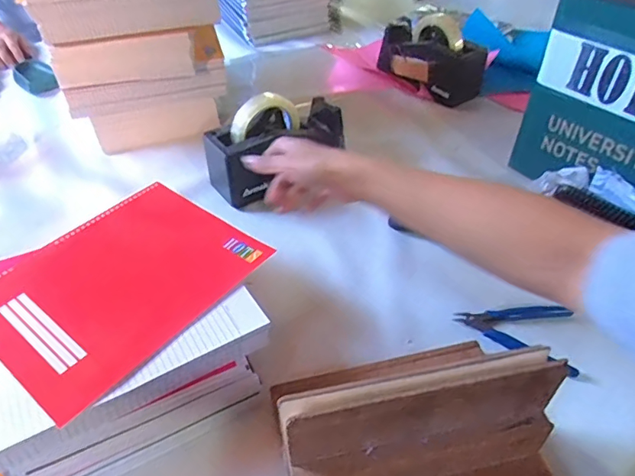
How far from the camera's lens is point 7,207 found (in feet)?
2.201

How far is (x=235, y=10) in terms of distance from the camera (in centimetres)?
102.5

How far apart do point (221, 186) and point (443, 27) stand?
47.4 centimetres

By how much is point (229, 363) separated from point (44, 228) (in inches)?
15.29

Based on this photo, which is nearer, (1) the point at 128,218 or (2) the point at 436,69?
(1) the point at 128,218

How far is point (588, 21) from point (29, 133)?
86.6cm

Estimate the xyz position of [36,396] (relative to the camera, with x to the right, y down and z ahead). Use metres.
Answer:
(-0.228, 0.128, 0.386)

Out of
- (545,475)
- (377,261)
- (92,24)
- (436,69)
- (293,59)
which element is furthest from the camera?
(293,59)

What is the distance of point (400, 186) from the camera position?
0.418 m

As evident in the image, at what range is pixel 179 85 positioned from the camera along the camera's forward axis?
29.05 inches

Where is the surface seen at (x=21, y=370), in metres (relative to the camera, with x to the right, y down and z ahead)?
(-0.250, 0.112, 0.403)

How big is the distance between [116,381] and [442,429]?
0.865 ft

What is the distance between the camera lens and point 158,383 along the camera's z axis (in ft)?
1.344

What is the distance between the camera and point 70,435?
0.382 m

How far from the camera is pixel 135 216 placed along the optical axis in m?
0.545

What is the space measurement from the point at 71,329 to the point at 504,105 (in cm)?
75.9

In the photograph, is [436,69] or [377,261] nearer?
[377,261]

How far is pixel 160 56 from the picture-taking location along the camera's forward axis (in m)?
0.698

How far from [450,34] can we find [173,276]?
2.077 feet

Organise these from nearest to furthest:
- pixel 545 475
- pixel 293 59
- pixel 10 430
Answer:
pixel 10 430 < pixel 545 475 < pixel 293 59

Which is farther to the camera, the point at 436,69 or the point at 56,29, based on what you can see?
the point at 436,69

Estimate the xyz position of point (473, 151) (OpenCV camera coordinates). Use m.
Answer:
(0.244, -0.136, 0.783)

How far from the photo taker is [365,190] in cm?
43.9
